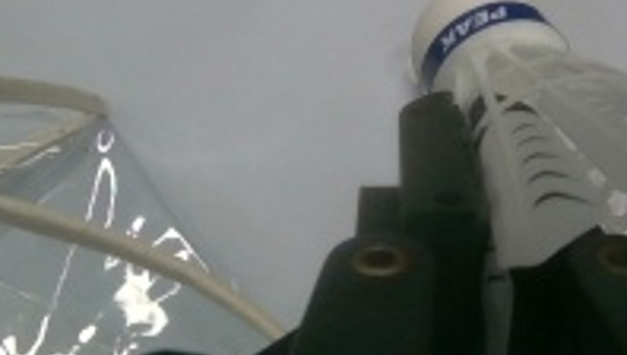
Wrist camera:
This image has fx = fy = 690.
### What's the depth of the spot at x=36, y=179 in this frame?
34.8 centimetres

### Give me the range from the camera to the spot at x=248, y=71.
38.5 centimetres

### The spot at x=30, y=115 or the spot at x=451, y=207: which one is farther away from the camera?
the spot at x=30, y=115

